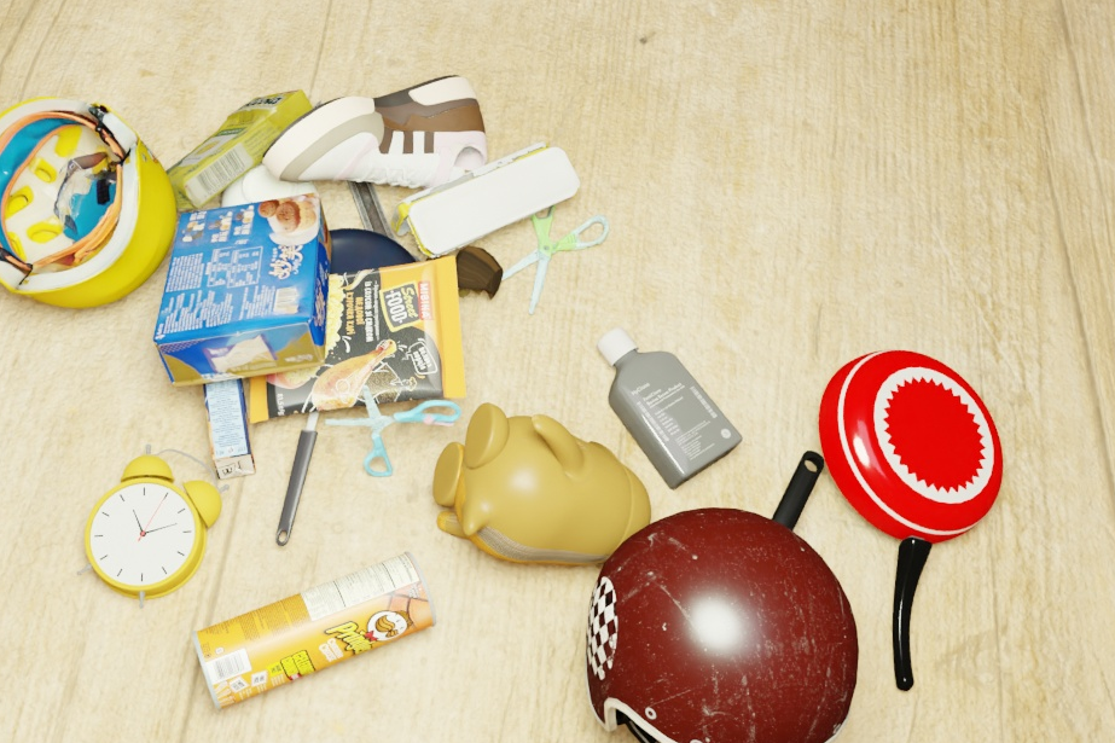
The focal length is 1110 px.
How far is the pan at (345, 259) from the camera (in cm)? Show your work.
Endpoints: (339, 228), (283, 545)
True span ≈ 33.6 cm
Span in pixels = √((339 - 283)² + (545 - 228)²) = 322 px
Depth = focal length × true span / span in pixels = 1110 × 33.6 / 322 = 115.8 cm
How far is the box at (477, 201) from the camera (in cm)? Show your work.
Endpoints: (400, 234), (571, 162)
True span ≈ 20.9 cm
Span in pixels = √((571 - 400)² + (234 - 162)²) = 186 px
Depth = focal length × true span / span in pixels = 1110 × 20.9 / 186 = 124.7 cm
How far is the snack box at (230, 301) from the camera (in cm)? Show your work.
Endpoints: (241, 205), (240, 377)
True span ≈ 17.5 cm
Span in pixels = √((241 - 240)² + (377 - 205)²) = 172 px
Depth = focal length × true span / span in pixels = 1110 × 17.5 / 172 = 112.9 cm
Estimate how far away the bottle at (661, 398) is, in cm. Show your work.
Endpoints: (607, 332), (709, 466)
True span ≈ 17.9 cm
Span in pixels = √((709 - 607)² + (466 - 332)²) = 168 px
Depth = focal length × true span / span in pixels = 1110 × 17.9 / 168 = 118.3 cm
